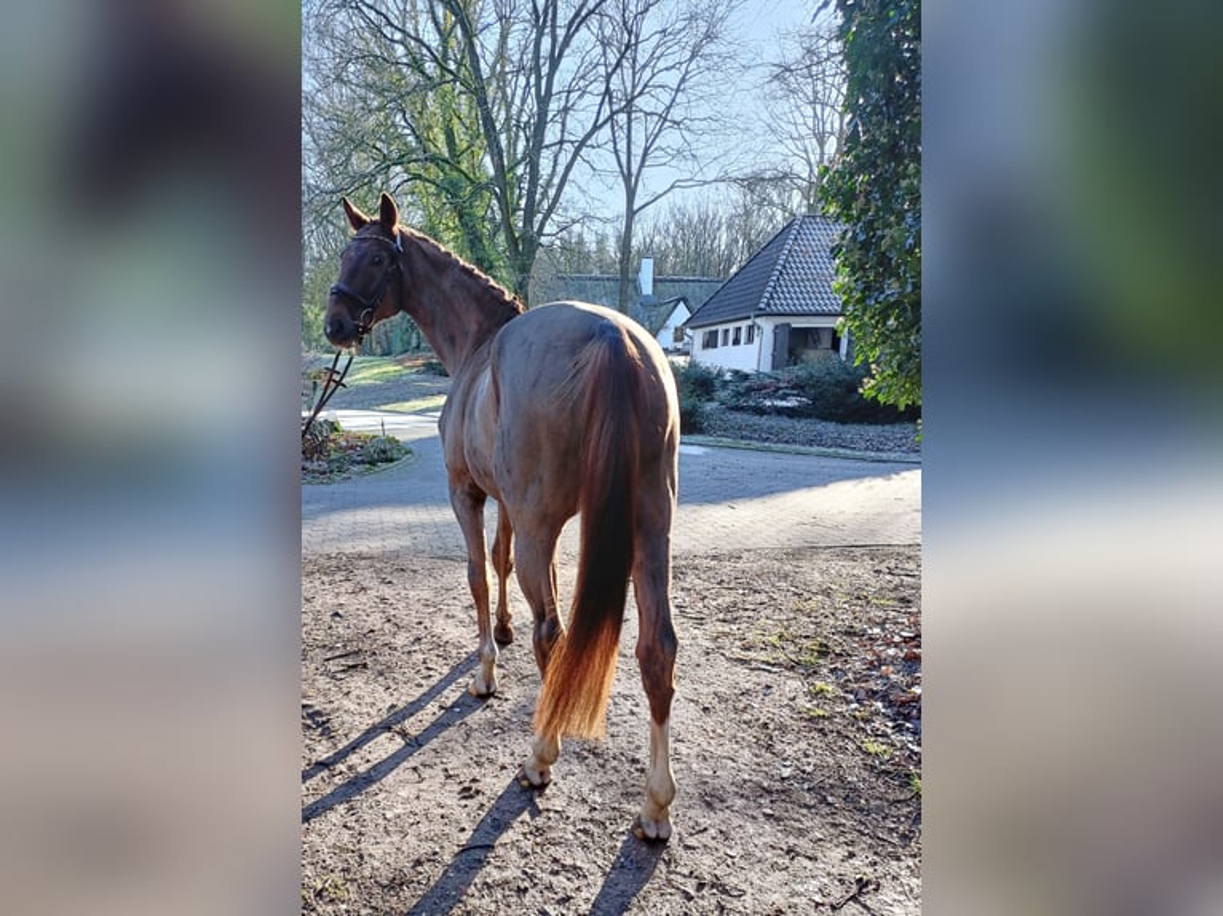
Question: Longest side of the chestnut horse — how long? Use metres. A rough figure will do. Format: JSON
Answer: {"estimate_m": 2.1}

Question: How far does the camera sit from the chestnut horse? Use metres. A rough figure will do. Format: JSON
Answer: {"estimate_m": 2.4}

